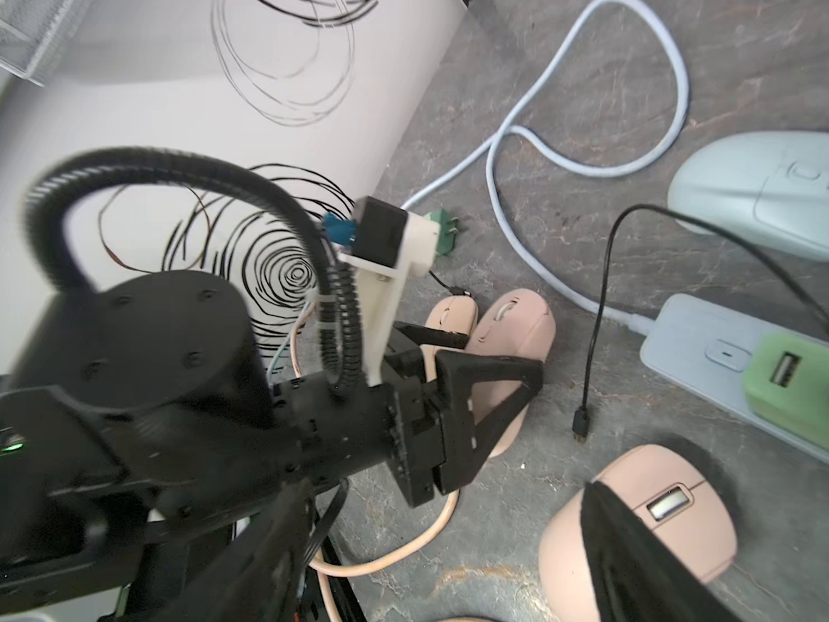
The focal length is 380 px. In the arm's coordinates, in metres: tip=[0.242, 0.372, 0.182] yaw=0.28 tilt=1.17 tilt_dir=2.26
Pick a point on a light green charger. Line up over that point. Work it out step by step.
Light green charger: at (792, 374)
Spot straight below the gripper: (665, 518)
Error right in the image ≈ 0.074 m
Error up in the image ≈ 0.040 m
Image right, in the arm's axes = (cos(yaw), sin(yaw)) = (cos(0.28), sin(0.28)) = (0.961, 0.276)
Image up, in the arm's axes = (-sin(yaw), cos(yaw)) = (-0.276, 0.961)
Move = error right × image right + error up × image up = 0.074 × (0.961, 0.276) + 0.040 × (-0.276, 0.961) = (0.060, 0.059) m
New position = tip + move = (0.242, 0.372) + (0.060, 0.059) = (0.302, 0.431) m
Length of the move = √(0.060² + 0.059²) = 0.084 m
Lined up before the move (within 0.02 m)? 0.084 ≥ 0.02, so no
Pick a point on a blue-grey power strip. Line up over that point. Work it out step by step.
Blue-grey power strip: at (698, 348)
Spot straight below the gripper: (665, 518)
Error right in the image ≈ 0.044 m
Error up in the image ≈ 0.072 m
Image right, in the arm's axes = (cos(yaw), sin(yaw)) = (cos(0.28), sin(0.28)) = (0.961, 0.276)
Image up, in the arm's axes = (-sin(yaw), cos(yaw)) = (-0.276, 0.961)
Move = error right × image right + error up × image up = 0.044 × (0.961, 0.276) + 0.072 × (-0.276, 0.961) = (0.022, 0.081) m
New position = tip + move = (0.242, 0.372) + (0.022, 0.081) = (0.264, 0.453) m
Length of the move = √(0.022² + 0.081²) = 0.084 m
Lined up before the move (within 0.02 m)? 0.084 ≥ 0.02, so no
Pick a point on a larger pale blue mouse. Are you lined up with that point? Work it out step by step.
Larger pale blue mouse: at (818, 196)
Spot straight below the gripper: (665, 518)
Error right in the image ≈ 0.113 m
Error up in the image ≈ 0.127 m
Image right, in the arm's axes = (cos(yaw), sin(yaw)) = (cos(0.28), sin(0.28)) = (0.961, 0.276)
Image up, in the arm's axes = (-sin(yaw), cos(yaw)) = (-0.276, 0.961)
Move = error right × image right + error up × image up = 0.113 × (0.961, 0.276) + 0.127 × (-0.276, 0.961) = (0.074, 0.153) m
New position = tip + move = (0.242, 0.372) + (0.074, 0.153) = (0.316, 0.525) m
Length of the move = √(0.074² + 0.153²) = 0.170 m
Lined up (within 0.02 m)? 0.170 ≥ 0.02, so no
